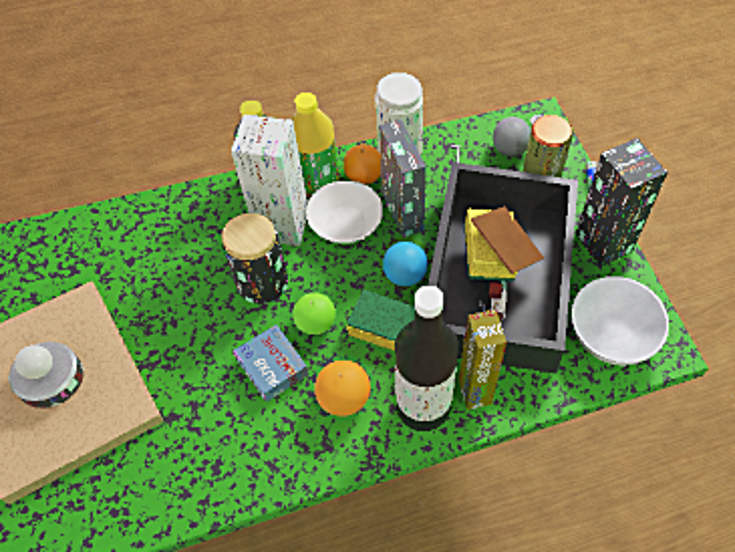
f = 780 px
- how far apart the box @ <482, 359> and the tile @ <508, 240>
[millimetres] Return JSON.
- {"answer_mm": 239}
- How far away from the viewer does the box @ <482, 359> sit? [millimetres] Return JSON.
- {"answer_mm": 950}
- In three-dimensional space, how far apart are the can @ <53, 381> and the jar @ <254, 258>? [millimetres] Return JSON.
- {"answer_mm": 301}
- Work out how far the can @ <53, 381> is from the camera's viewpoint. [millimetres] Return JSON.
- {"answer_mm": 1071}
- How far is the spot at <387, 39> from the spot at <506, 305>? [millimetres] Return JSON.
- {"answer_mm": 1504}
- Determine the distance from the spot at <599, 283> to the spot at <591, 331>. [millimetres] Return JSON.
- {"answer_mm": 73}
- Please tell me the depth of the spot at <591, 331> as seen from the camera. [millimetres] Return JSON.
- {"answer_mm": 1133}
